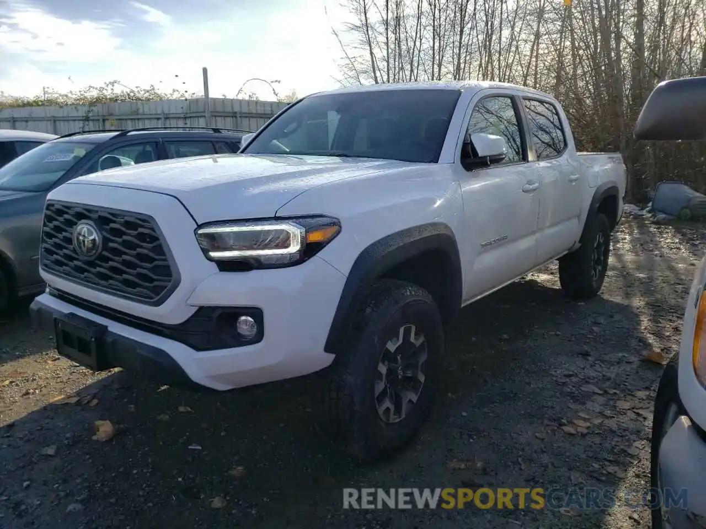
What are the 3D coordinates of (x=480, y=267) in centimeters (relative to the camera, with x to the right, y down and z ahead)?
(78, 2, 352)

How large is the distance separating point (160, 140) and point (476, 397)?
4051mm

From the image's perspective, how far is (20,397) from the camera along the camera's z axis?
11.7 ft

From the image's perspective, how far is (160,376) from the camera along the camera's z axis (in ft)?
7.73

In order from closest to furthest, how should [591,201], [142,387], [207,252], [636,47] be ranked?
[207,252]
[142,387]
[591,201]
[636,47]

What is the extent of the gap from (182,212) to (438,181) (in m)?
1.42

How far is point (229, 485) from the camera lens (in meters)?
2.68

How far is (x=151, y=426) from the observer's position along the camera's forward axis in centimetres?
322

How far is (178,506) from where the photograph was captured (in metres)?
2.53

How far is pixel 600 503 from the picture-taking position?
258 centimetres

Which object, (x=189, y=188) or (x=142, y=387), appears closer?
(x=189, y=188)

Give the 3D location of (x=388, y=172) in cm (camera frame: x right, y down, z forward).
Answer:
(18, -47, 293)

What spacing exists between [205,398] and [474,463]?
166 cm

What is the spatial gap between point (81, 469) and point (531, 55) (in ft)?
39.0

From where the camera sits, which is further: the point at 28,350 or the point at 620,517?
the point at 28,350

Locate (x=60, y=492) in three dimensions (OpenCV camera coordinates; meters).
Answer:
(-1.33, 1.04, 2.62)

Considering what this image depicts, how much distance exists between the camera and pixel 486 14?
1152 cm

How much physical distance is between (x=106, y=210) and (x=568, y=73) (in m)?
11.6

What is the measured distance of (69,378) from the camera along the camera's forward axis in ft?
12.7

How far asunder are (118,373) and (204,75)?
348 inches

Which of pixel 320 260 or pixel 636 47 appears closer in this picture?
pixel 320 260

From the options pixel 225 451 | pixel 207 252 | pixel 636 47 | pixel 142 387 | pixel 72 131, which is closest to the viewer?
pixel 207 252

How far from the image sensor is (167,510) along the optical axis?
2.50 metres
